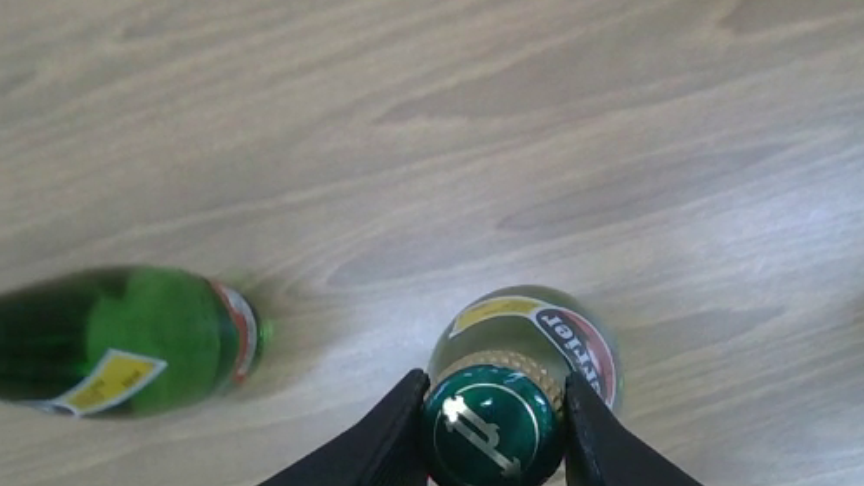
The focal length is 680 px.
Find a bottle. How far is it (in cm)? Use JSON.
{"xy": [113, 341], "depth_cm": 24.9}
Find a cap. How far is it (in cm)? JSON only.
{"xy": [491, 431], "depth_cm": 10.6}
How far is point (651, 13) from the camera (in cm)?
35.5
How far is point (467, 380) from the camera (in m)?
0.120
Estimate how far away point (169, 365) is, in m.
0.276
